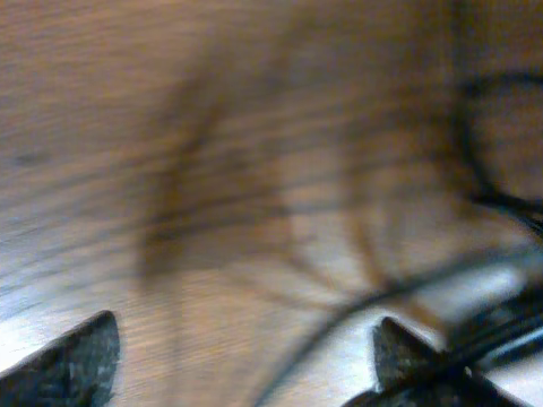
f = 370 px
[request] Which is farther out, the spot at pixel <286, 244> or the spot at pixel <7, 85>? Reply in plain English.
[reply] The spot at pixel <286, 244> lies farther out.
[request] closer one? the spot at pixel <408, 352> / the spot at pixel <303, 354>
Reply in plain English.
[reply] It's the spot at pixel <408, 352>.
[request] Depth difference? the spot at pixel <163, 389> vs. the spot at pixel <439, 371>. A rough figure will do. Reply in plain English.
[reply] Around 5 cm, I think.
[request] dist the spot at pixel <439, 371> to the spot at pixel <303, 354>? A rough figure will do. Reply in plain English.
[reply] 7 cm
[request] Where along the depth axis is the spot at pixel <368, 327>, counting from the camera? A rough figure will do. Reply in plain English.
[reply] Close to 13 cm.
